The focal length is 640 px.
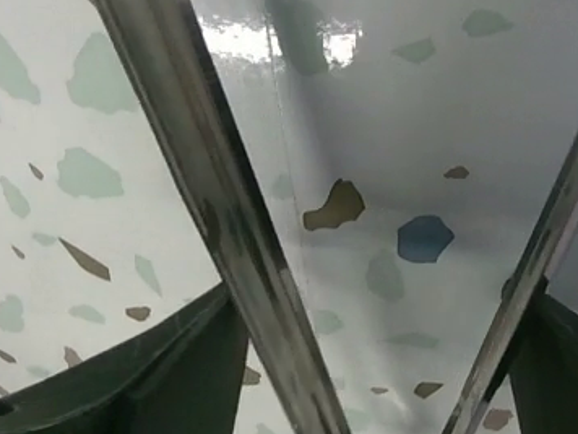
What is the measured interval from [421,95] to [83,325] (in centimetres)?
14.8

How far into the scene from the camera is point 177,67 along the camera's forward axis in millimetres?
100

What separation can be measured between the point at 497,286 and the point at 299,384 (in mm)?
51

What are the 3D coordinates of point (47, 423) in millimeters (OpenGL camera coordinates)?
(-25, -21, -70)

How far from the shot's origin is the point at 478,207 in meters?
0.14

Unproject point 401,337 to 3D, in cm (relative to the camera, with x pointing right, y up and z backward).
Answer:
(3.0, -3.2, -16.7)

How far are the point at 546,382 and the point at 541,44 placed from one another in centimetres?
6.1

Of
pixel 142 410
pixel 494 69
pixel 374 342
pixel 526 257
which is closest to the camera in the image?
pixel 142 410

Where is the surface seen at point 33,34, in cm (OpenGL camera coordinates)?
(-5.8, 4.2, -15.7)

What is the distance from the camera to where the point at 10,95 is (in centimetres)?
17.1

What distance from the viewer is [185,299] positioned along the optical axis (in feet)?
0.63

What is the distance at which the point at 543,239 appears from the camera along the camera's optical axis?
0.434 feet

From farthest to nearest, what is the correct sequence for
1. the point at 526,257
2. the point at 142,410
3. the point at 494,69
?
the point at 526,257
the point at 494,69
the point at 142,410

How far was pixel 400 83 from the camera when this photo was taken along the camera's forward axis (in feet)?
0.41

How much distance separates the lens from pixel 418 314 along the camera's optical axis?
0.16 m

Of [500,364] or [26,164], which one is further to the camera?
[26,164]

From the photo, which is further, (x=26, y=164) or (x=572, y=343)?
(x=26, y=164)

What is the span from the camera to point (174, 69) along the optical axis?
0.329 feet

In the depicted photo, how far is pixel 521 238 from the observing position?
135 millimetres

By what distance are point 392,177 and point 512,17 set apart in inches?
1.73

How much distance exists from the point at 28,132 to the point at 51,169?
0.037ft

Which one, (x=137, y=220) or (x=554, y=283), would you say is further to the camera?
(x=137, y=220)
